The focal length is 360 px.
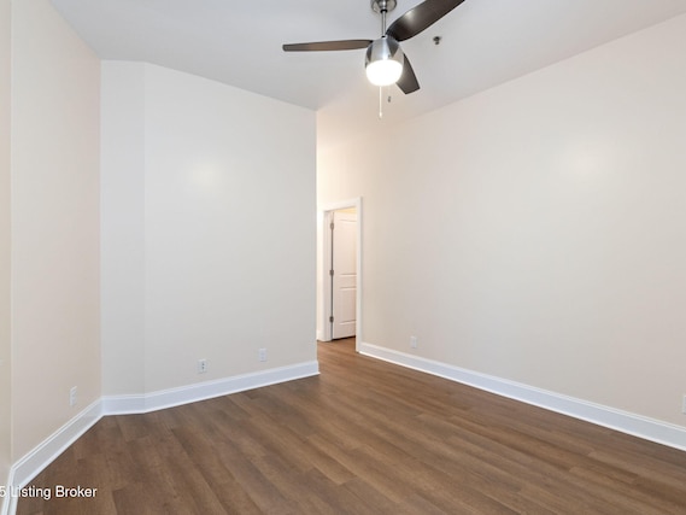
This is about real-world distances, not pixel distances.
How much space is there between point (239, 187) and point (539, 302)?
3022mm

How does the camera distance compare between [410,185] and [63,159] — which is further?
[410,185]

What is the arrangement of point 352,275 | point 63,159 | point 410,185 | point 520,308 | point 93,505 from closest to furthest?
point 93,505
point 63,159
point 520,308
point 410,185
point 352,275

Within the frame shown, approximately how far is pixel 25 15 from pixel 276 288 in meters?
2.73

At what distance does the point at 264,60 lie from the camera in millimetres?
3092

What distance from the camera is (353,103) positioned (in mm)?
3886

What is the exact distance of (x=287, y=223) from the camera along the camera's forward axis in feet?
12.9

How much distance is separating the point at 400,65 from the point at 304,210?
7.19ft

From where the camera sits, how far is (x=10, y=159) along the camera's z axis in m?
2.06

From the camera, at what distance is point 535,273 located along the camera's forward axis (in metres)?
3.27

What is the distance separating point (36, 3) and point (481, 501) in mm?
3982

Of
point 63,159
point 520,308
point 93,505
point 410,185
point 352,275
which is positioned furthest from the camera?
point 352,275

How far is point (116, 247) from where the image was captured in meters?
3.05

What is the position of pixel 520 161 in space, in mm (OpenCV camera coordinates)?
(1658, -902, 3381)

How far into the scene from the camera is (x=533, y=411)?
3098mm

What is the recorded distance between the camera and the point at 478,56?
2.99 meters

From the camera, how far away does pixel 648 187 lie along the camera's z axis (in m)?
2.64

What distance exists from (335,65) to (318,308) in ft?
11.9

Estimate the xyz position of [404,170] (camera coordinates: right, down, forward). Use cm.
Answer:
(76, -107, 448)

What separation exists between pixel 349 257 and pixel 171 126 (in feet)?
11.1

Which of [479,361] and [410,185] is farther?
[410,185]

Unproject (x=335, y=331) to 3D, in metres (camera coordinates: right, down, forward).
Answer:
(-0.11, 1.17, 5.79)

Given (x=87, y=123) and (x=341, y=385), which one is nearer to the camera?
(x=87, y=123)
